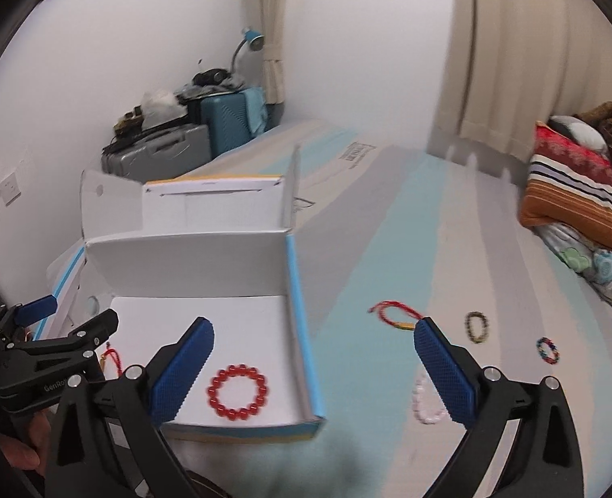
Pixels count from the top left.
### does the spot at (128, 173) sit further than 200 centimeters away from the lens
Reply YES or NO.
NO

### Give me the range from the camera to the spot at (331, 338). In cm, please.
I'd estimate 33.1 centimeters.

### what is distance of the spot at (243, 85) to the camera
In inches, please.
I'd say 40.4 inches.

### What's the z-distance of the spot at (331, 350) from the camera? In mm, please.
It's 317 millimeters away.

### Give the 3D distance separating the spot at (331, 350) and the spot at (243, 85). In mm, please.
I get 1239 millimeters.

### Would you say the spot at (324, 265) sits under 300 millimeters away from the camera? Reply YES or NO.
NO

